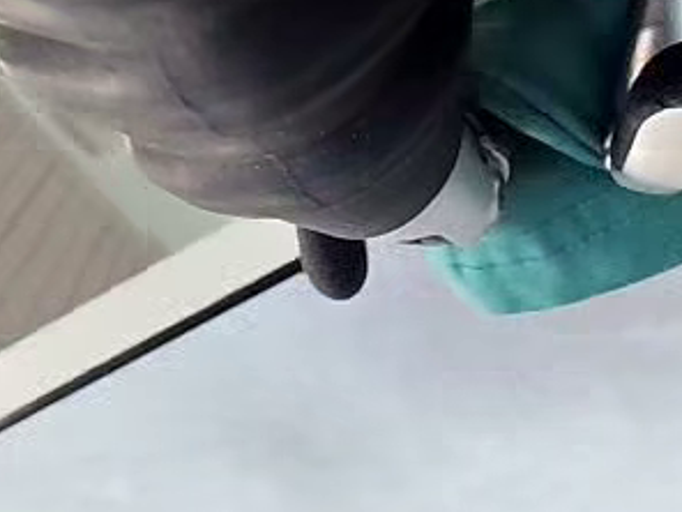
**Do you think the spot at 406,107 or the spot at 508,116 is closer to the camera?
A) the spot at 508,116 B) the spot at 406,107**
B

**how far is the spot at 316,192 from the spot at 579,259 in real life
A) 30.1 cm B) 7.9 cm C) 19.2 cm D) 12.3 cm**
B

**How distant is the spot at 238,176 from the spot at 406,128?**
1.8 cm

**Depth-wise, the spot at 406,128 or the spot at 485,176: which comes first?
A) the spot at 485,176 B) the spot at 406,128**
B

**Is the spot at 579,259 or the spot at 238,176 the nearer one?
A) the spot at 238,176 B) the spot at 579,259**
A

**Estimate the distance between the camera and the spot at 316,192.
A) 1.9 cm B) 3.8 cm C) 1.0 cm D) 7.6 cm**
D

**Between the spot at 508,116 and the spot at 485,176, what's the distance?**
1.0 cm

